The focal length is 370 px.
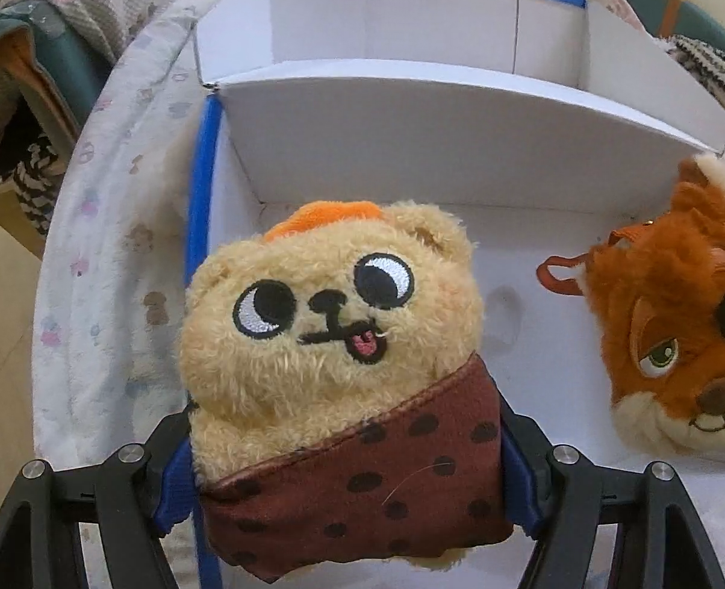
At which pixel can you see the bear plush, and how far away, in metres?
(335,345), 0.080 metres

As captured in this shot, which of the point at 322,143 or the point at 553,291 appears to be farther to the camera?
the point at 553,291

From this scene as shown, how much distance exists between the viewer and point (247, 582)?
183 millimetres

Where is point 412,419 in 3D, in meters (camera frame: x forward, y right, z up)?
(0.080, 0.011, -0.028)

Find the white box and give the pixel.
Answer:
[413,158]

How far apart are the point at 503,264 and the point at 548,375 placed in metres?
0.090

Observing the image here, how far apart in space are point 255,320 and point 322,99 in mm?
117

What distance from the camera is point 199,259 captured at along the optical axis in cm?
12.8

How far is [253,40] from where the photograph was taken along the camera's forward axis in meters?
0.220

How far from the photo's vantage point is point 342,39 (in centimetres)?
29.6

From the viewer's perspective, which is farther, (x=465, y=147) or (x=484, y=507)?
(x=465, y=147)

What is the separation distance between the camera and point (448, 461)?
0.079m

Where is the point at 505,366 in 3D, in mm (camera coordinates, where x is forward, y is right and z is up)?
(244, 100, -51)

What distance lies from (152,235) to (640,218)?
0.436 meters

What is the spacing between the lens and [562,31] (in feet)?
0.942

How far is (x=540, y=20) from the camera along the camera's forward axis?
0.282 metres

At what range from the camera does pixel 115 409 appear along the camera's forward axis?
216 millimetres

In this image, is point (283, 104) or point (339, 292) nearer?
point (339, 292)

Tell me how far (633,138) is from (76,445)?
16.99 inches
